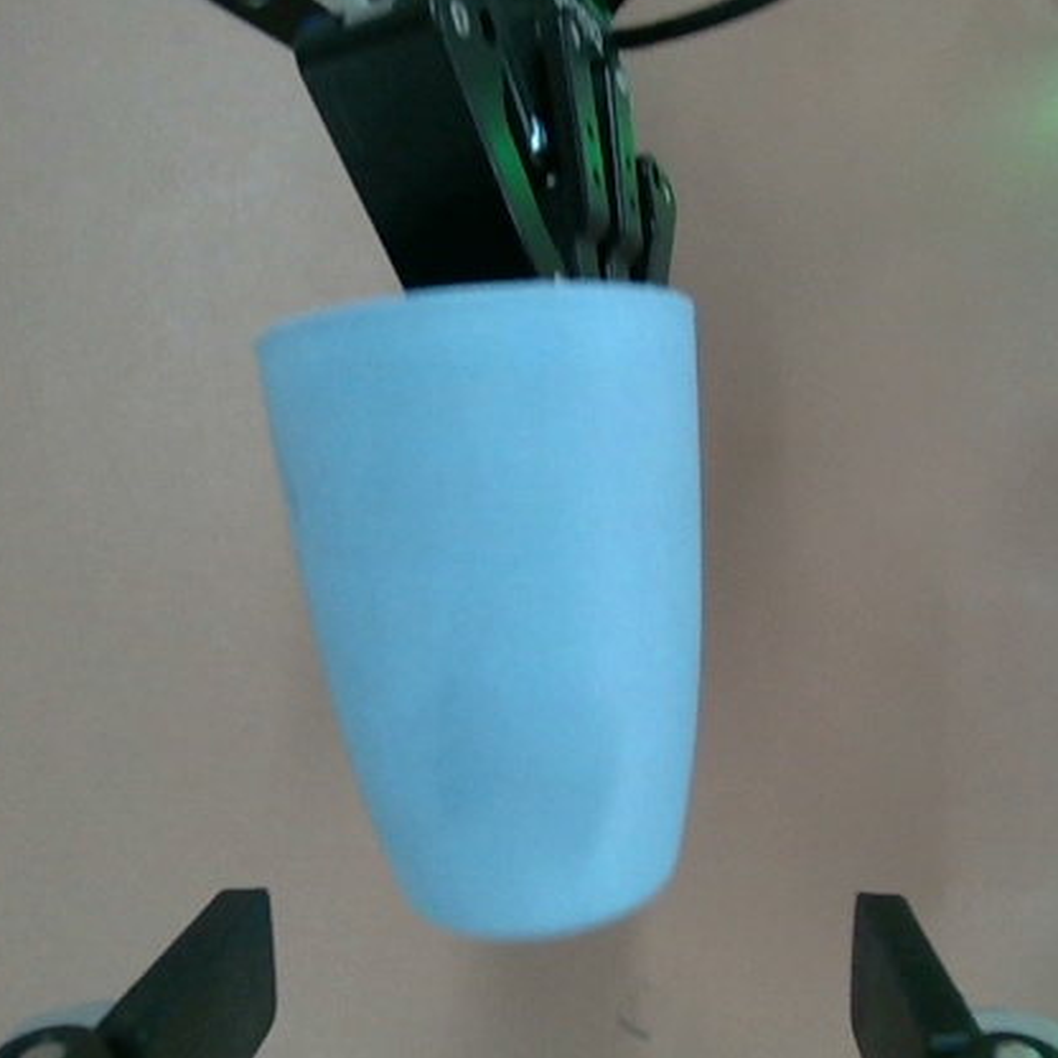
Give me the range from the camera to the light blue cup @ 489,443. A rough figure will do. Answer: approximately 16 cm
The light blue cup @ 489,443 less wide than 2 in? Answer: no
